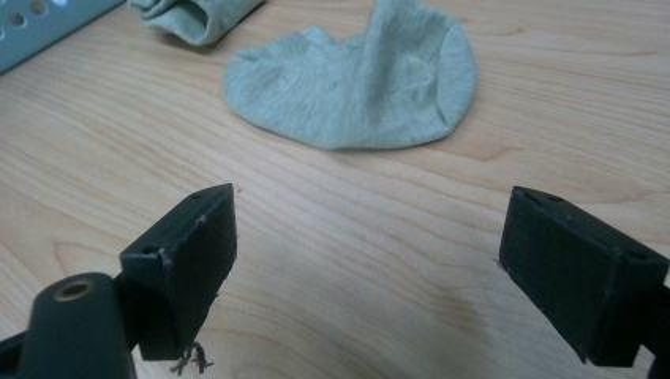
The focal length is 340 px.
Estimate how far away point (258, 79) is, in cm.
18.1
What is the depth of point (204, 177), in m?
0.16
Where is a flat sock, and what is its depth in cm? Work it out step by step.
Location: (359, 82)
Edge pixels: (256, 125), (468, 47)
Span in pixels = √((468 - 256)² + (125 - 47)²) = 226 px
Actual span ≈ 11.3 cm
Distance = focal length × actual span / span in pixels = 340 × 11.3 / 226 = 17.0 cm
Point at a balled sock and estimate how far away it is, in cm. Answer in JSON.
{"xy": [195, 18], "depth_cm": 20.9}
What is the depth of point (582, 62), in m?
0.18
